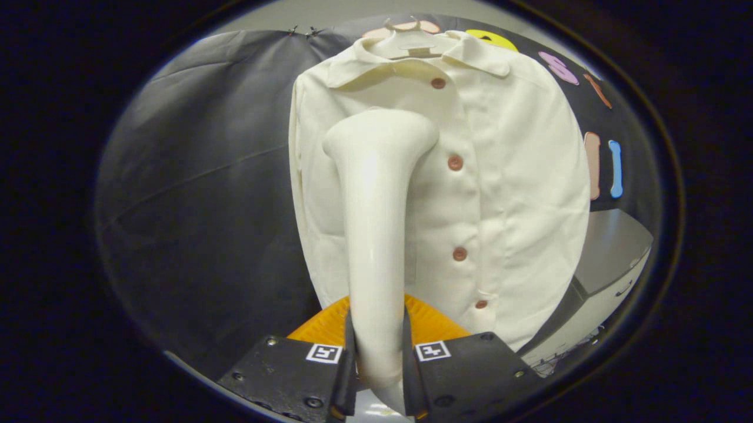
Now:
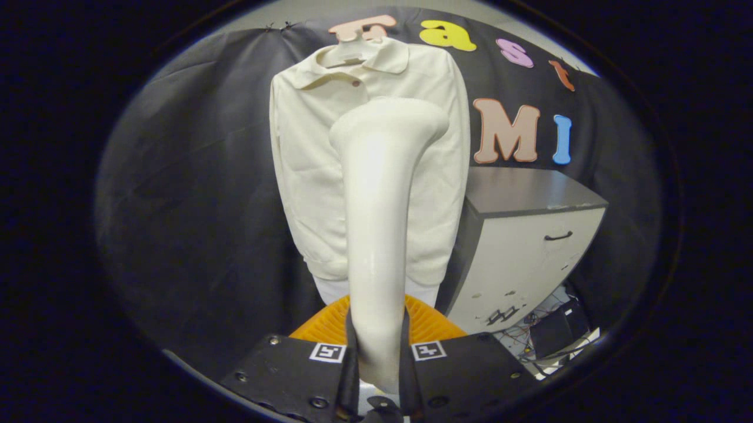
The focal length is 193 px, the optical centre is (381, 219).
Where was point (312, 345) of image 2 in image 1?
on the gripper
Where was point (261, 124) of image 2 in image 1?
[283, 149]
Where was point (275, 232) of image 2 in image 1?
[300, 294]
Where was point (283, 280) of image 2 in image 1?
hidden
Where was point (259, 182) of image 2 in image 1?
[278, 229]
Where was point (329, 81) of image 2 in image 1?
[389, 77]
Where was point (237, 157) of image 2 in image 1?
[248, 192]
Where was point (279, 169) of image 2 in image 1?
[302, 223]
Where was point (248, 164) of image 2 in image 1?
[263, 203]
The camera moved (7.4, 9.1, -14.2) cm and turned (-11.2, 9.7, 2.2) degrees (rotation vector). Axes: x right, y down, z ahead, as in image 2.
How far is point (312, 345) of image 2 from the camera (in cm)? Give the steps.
In image 1: it moves with the camera, so can't triangulate
Estimated depth ≈ 6.5 cm
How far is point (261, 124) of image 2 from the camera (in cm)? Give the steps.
In image 1: (283, 149)
Lens distortion: too large to triangulate
Estimated depth ≈ 43.4 cm
